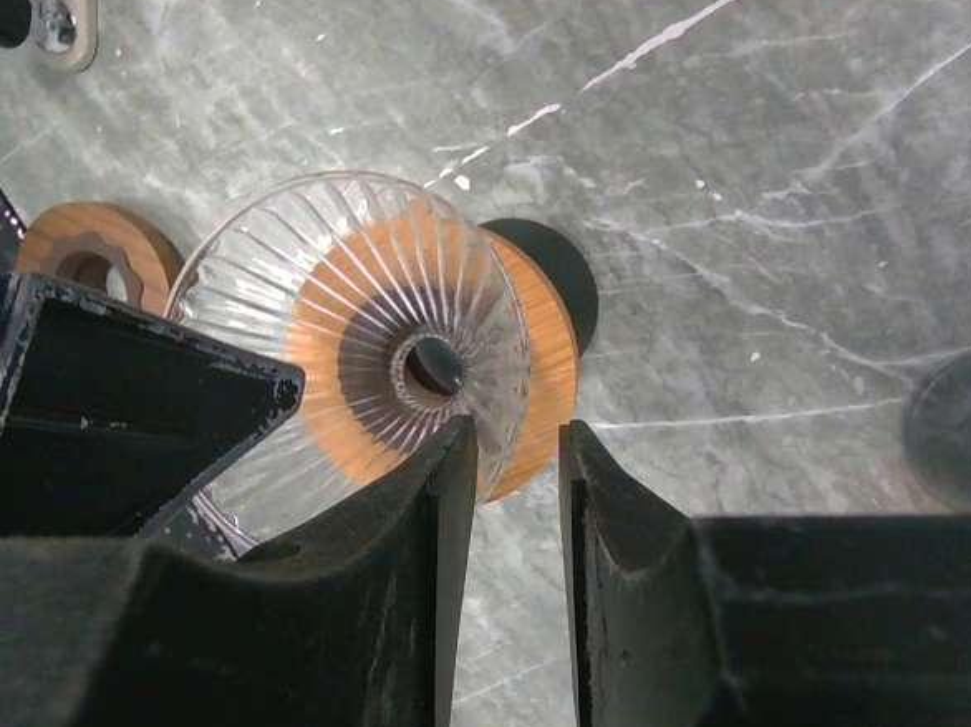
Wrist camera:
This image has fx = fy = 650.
TCP approach offset of the round wooden collar near (x=83, y=237) (centimeters) = 19.3
the round wooden collar near (x=83, y=237) left/right from fingers (centimeters) = left: 25.3
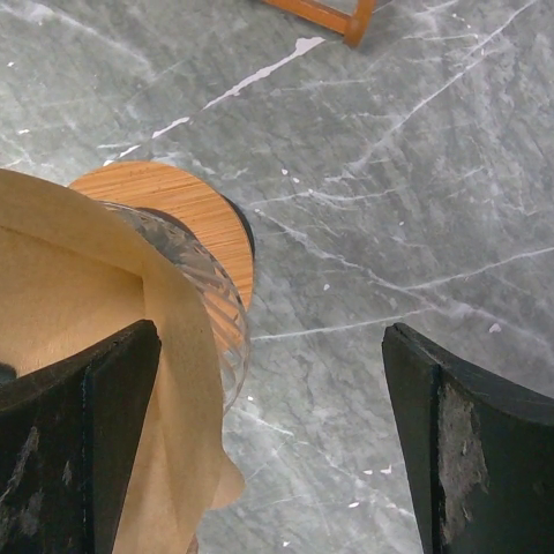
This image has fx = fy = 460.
the brown paper coffee filter near (x=27, y=274) left/right from fingers (centimeters) = left: 7.3
